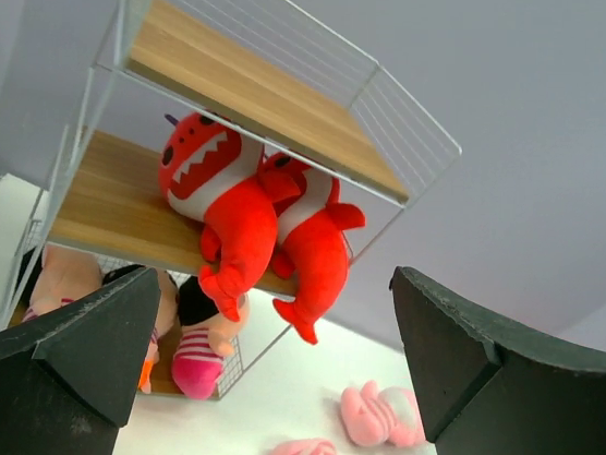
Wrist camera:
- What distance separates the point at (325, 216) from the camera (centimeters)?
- About 45.8 cm.
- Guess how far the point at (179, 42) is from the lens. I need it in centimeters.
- About 35.2 cm.
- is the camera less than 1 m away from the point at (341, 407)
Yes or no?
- Yes.
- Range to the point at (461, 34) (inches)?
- About 23.9 in.
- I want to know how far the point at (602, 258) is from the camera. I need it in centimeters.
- About 86.7 cm.
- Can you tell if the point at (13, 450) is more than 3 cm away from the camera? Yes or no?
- Yes.
